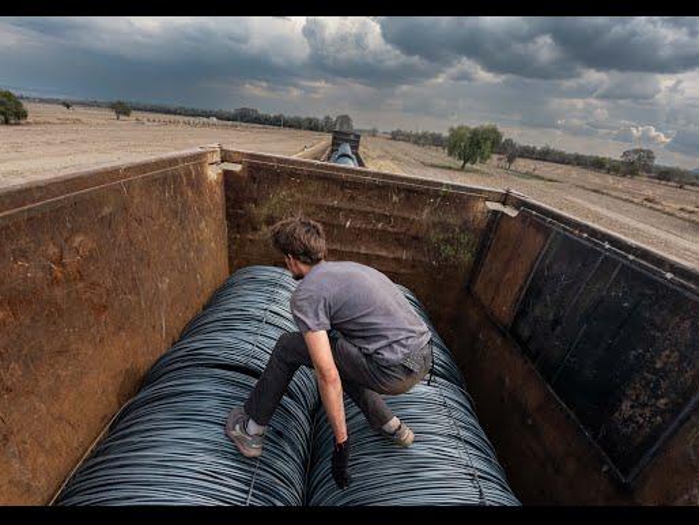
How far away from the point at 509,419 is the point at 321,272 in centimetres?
215

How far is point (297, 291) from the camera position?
2.09m

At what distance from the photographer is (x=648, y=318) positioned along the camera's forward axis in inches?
86.1

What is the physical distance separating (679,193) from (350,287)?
3748 inches

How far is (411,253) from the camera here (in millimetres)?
4299

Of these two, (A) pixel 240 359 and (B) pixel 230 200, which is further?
(B) pixel 230 200

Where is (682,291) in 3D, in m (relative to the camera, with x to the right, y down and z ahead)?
(1.72, 0.15, 2.04)

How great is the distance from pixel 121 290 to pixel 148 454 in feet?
3.38

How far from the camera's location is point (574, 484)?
95.3 inches

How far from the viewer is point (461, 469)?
2.38m

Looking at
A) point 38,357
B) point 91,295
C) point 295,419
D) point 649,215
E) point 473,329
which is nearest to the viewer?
point 38,357

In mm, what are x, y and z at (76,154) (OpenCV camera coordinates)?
(-21676, -8604, 31094)

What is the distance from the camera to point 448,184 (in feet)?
13.5

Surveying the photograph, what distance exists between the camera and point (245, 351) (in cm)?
294

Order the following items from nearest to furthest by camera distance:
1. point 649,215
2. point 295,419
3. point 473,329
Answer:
1. point 295,419
2. point 473,329
3. point 649,215

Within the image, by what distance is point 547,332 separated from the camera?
9.49ft

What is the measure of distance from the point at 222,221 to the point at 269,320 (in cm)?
142

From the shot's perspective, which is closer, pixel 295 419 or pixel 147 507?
pixel 147 507

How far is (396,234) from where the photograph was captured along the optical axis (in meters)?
4.25

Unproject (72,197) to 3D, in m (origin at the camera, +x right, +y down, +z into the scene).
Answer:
(-1.49, -0.35, 2.10)

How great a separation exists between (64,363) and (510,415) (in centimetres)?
310

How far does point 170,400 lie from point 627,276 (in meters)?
2.92

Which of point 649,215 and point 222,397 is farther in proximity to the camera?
point 649,215
